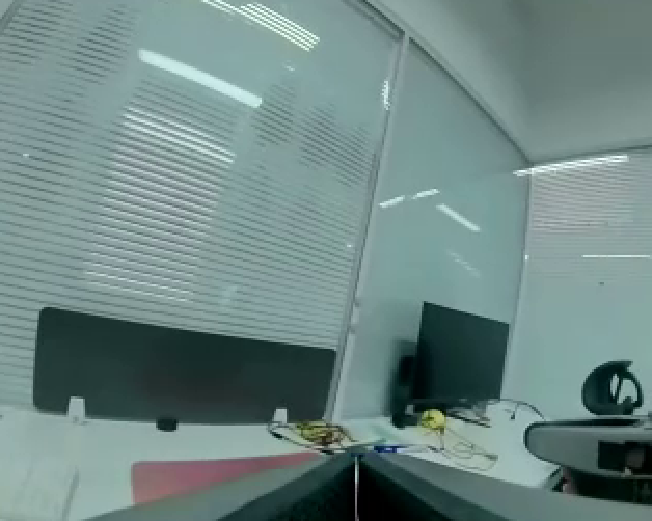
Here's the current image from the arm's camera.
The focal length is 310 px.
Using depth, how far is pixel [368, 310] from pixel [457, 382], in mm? 464 mm
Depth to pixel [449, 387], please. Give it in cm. 105.5 cm
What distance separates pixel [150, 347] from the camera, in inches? 26.3 in
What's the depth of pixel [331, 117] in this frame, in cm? 102.0 cm
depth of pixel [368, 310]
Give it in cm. 107.3 cm
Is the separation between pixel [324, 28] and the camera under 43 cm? No
